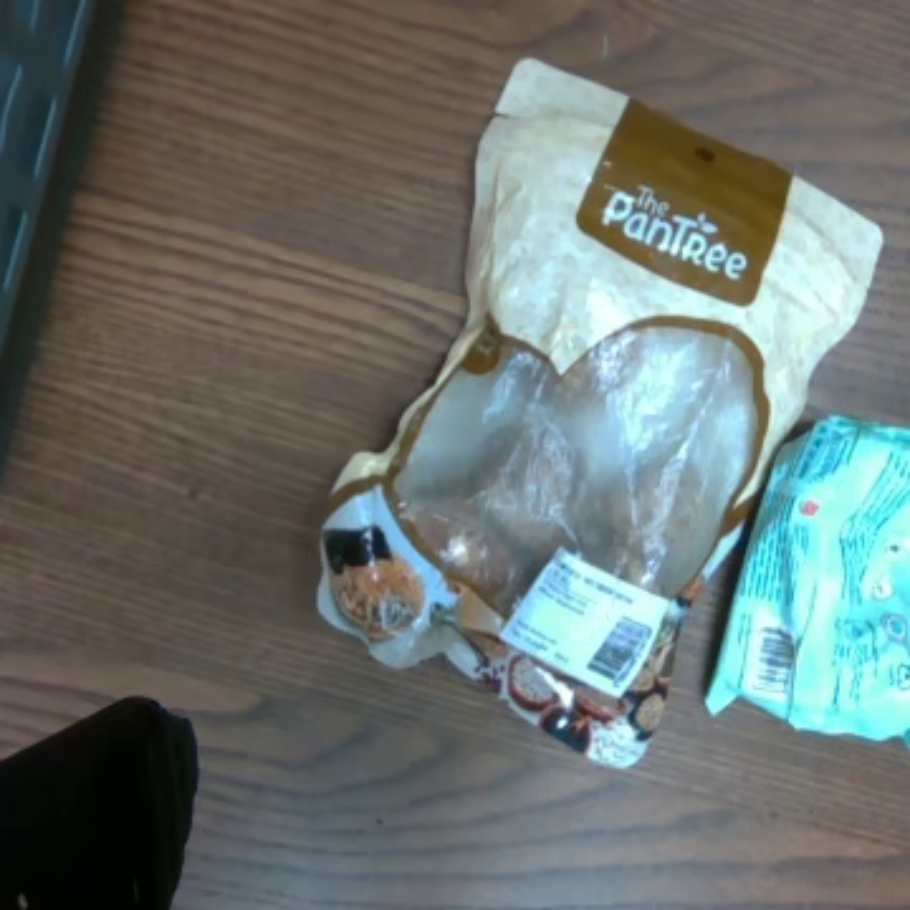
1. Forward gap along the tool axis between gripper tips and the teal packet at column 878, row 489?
around 0.181m
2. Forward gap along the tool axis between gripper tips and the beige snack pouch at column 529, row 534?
around 0.164m
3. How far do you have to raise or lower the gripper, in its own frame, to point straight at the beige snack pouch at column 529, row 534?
0.071m down
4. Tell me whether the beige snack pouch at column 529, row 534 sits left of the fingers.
yes
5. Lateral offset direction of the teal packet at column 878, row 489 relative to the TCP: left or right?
right
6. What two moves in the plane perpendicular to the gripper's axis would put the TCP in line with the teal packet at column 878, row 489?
0.106m right, 0.063m down
